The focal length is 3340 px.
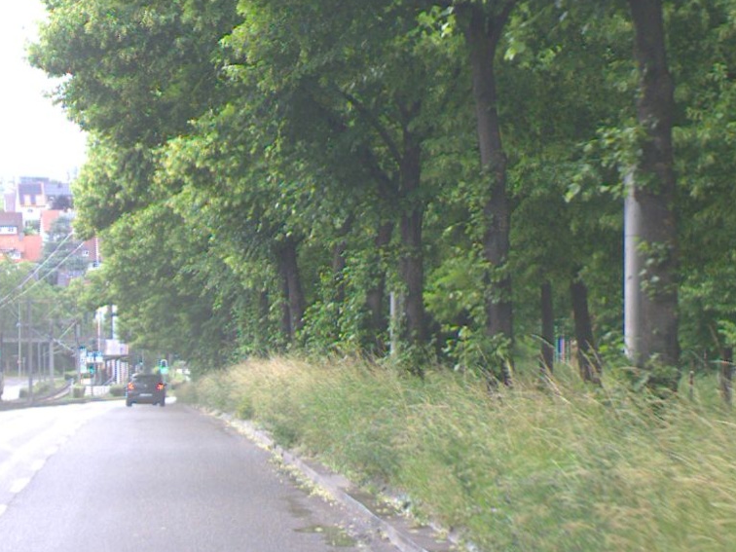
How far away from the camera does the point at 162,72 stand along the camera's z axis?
4401 centimetres

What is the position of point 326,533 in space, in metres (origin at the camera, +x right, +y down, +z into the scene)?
(-0.32, 1.98, 25.77)

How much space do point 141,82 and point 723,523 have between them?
32.0m

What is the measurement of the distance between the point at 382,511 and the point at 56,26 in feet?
48.9

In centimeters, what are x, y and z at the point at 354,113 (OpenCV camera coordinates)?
(-18, -210, 4367)

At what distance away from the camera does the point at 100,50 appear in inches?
1674

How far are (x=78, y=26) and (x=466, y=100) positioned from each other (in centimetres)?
503

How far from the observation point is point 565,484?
18965 millimetres

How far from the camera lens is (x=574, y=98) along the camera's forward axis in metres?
37.2

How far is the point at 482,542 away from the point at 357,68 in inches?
625

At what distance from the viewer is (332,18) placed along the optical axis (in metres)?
34.9

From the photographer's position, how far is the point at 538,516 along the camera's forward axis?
756 inches

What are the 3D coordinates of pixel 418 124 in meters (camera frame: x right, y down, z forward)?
(0.66, -2.00, 44.55)

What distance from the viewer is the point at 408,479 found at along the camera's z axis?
30.3 meters

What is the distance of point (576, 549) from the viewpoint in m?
17.5

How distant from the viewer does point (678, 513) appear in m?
14.9
